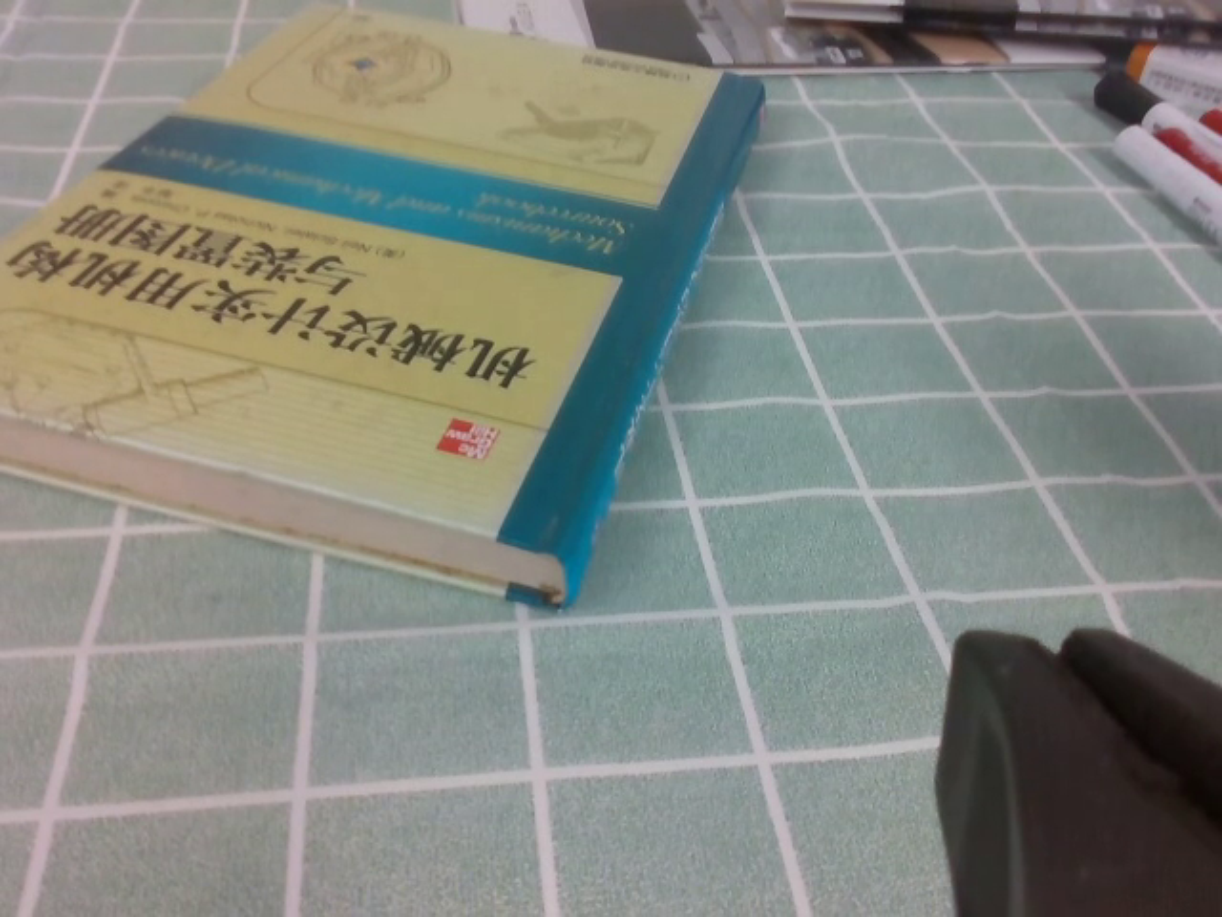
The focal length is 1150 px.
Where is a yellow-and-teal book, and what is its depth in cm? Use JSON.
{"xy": [344, 289], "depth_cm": 33.2}
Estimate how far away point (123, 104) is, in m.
0.456
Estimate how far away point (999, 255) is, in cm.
41.1
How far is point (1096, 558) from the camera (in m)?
0.301
